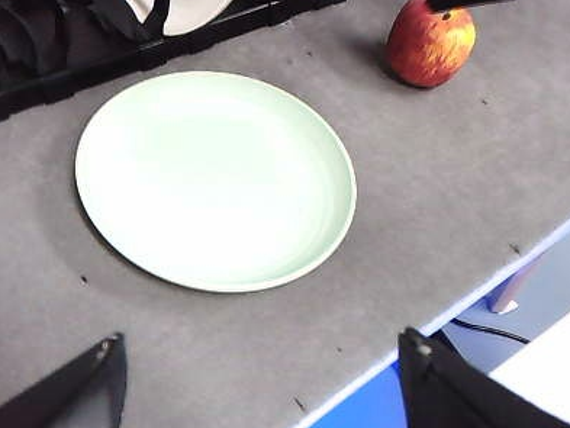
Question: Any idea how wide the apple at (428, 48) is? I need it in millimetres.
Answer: 69

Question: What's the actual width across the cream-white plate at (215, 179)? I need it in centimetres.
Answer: 20.0

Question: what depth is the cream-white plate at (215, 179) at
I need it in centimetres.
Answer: 49.0

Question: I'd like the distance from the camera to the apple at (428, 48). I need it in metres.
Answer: 0.562

